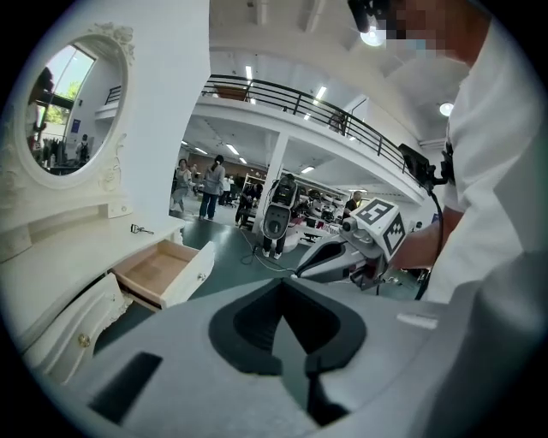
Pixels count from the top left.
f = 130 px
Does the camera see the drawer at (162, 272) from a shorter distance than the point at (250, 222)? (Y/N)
Y

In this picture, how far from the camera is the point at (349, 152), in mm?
3014 mm

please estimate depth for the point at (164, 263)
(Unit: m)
0.484 m

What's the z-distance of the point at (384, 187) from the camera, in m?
4.010 m

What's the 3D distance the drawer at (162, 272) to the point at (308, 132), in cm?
358.9 cm

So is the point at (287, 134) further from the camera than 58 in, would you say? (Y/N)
Y

